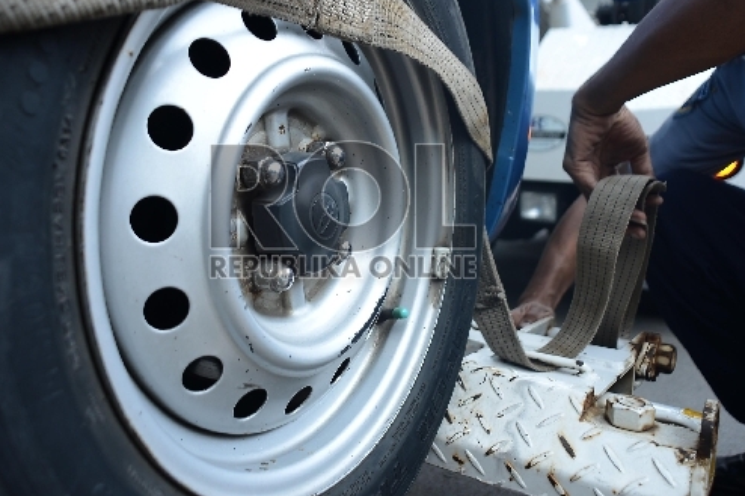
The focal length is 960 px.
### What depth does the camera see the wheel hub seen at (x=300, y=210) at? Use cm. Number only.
65.0

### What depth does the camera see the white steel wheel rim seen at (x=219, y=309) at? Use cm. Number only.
60.3

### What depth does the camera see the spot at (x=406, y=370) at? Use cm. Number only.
76.7

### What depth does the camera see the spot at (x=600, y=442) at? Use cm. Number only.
79.7

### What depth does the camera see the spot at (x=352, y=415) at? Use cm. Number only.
72.8

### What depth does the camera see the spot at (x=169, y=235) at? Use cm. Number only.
58.1

